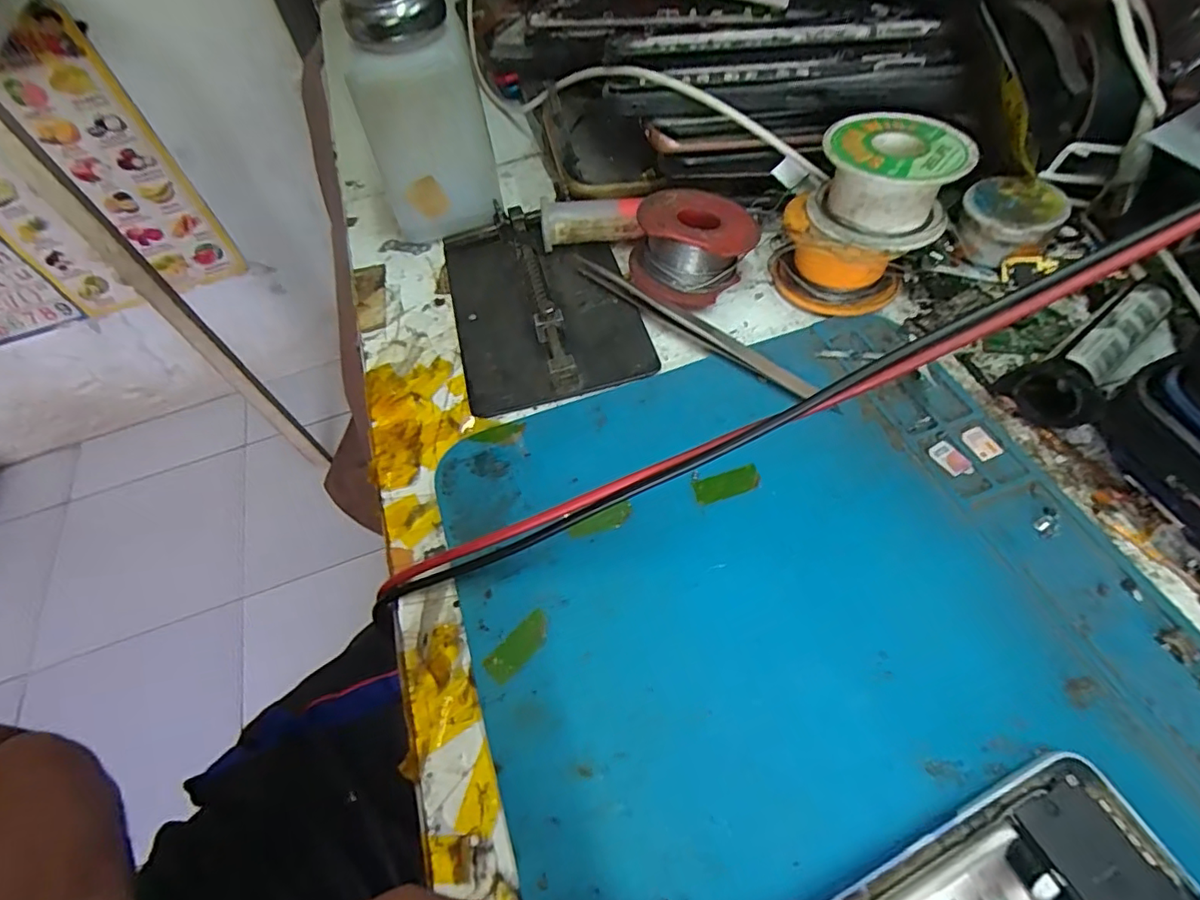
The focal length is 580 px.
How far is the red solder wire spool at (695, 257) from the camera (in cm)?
25.3
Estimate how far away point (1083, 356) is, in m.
0.20
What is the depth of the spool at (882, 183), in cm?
22.6
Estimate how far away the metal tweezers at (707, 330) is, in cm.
24.7
